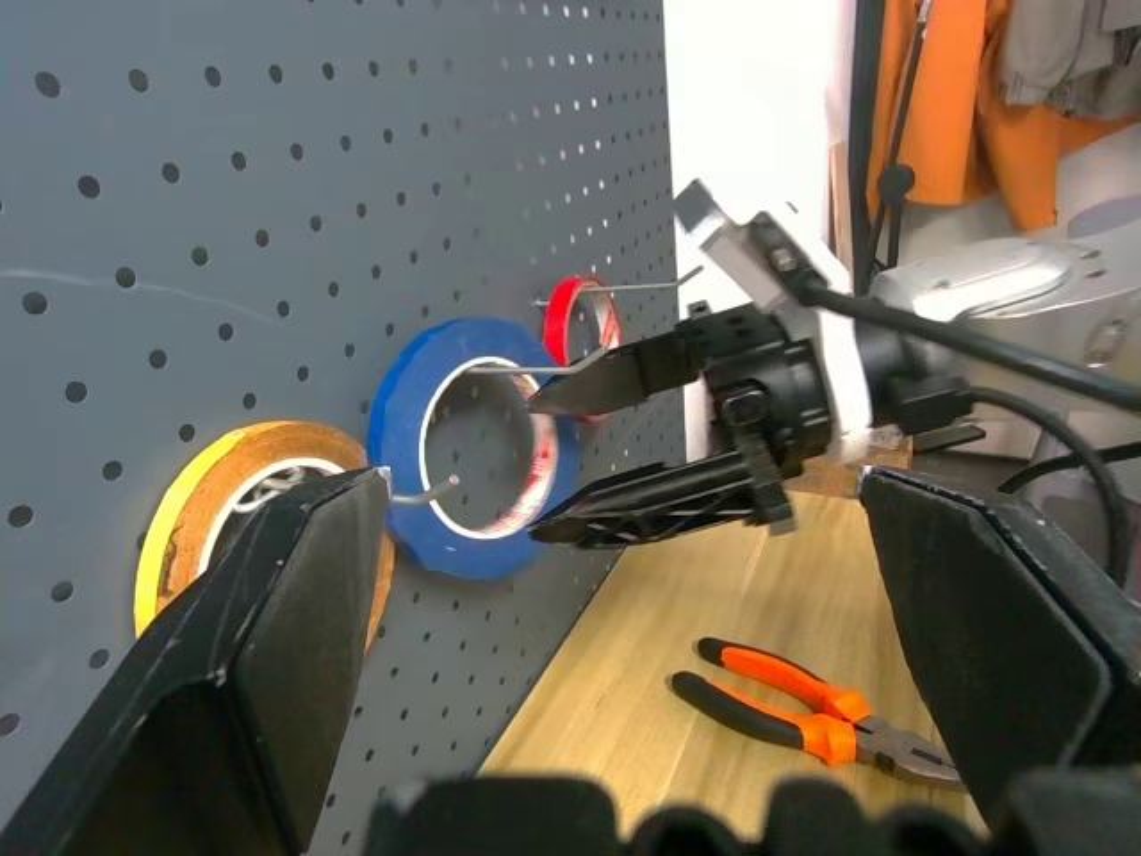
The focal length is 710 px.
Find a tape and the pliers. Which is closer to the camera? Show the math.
Tape: pixel (466, 337), depth ≈ 29.8 cm
Pliers: pixel (842, 732), depth ≈ 35.9 cm
Comparison: 29.8 < 35.9
Answer: tape
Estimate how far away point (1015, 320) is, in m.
0.241
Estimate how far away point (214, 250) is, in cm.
22.4
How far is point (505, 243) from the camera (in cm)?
35.2
